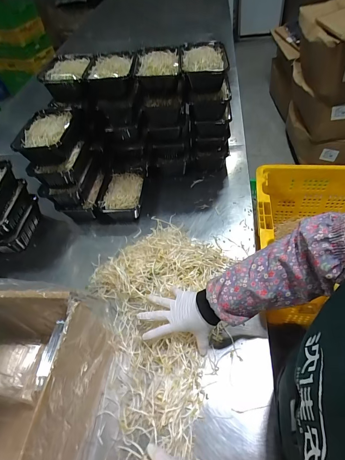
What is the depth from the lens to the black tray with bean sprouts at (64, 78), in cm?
74.1
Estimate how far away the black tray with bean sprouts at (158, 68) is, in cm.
71.6
